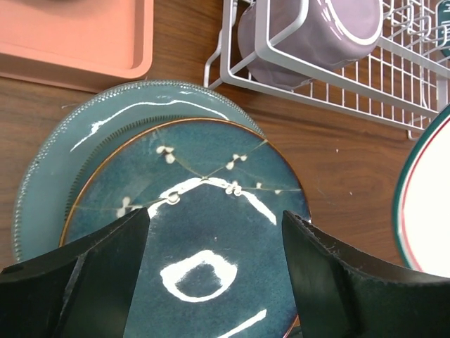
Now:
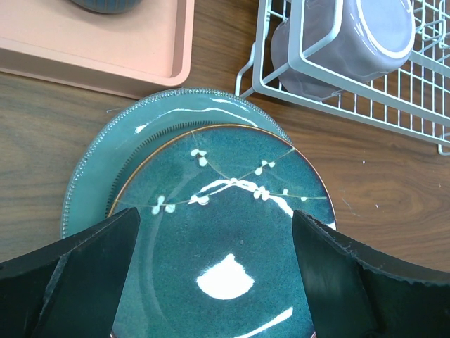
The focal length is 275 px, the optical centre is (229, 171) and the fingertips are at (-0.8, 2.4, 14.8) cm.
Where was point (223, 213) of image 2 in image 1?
[194, 211]
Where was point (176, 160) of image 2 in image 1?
[140, 159]
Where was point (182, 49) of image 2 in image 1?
[142, 38]
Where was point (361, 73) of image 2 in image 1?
[330, 61]
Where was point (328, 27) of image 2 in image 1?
[295, 13]
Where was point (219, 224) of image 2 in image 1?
[190, 223]
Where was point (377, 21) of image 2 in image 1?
[345, 7]
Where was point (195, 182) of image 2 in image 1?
[162, 180]
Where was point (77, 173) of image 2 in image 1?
[28, 178]
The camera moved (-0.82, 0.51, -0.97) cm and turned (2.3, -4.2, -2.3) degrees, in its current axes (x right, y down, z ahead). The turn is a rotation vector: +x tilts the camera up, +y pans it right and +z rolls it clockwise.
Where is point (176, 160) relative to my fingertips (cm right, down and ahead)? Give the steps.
Match in image 1: (140, 159)
Lens distortion: small
Without the rotation = (140, 159) rotated by (-2.3, 4.2, 2.3) degrees = (162, 167)
Disparity in x = 162 - 176 = -14 px
Pixels from centre = 162 - 229 = -67 px
Depth = (focal length × move right - pixels from centre × move ahead) / disparity = (275 × (-0.82) - (-67) × (-0.97)) / (-14) = (-225.5 - 64.99) / (-14) = -290.49 / (-14) = 20.7 cm
Right of the camera = (x - centre x) × depth / focal length = (176 - 229) × 20.7 / 275 = -4.0 cm
Down from the camera = (y - centre y) × depth / focal length = (160 - 171) × 20.7 / 275 = -0.8 cm
Offset = (right, down, depth) - fingertips = (-4.0, -0.8, 20.7) - (-0.8, 2.4, 14.8) = (-3.2, -3.2, 5.9) cm
If I closed now, would that point be between the fingertips? no
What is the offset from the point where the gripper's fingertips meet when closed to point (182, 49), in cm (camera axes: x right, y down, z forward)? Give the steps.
Match in image 1: (142, 38)
Lens distortion: small
Without the rotation = (142, 38) rotated by (-2.3, 4.2, 2.3) degrees = (170, 51)
Disparity in x = 170 - 182 = -12 px
Pixels from centre = 170 - 229 = -59 px
Depth = (focal length × move right - pixels from centre × move ahead) / disparity = (275 × (-0.82) - (-59) × (-0.97)) / (-12) = (-225.5 - 57.23) / (-12) = -282.73 / (-12) = 23.6 cm
Right of the camera = (x - centre x) × depth / focal length = (182 - 229) × 23.6 / 275 = -4.0 cm
Down from the camera = (y - centre y) × depth / focal length = (49 - 171) × 23.6 / 275 = -10.5 cm
Offset = (right, down, depth) - fingertips = (-4.0, -10.5, 23.6) - (-0.8, 2.4, 14.8) = (-3.2, -12.9, 8.8) cm
If I closed now, would that point be between the fingertips? no
